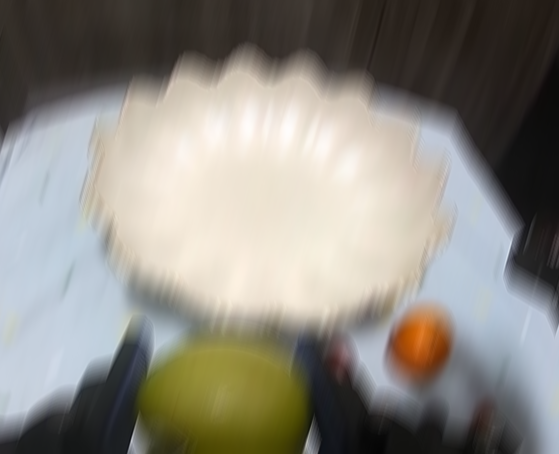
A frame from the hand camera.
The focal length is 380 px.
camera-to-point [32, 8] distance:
37.3 cm
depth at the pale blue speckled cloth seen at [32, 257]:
25.5 cm
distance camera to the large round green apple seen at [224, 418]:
7.4 cm
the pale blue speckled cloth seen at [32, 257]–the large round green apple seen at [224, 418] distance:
26.2 cm
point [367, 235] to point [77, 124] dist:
32.6 cm
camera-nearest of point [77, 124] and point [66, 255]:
point [66, 255]
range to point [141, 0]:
42.3 cm
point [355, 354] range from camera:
25.4 cm
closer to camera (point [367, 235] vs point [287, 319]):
point [287, 319]
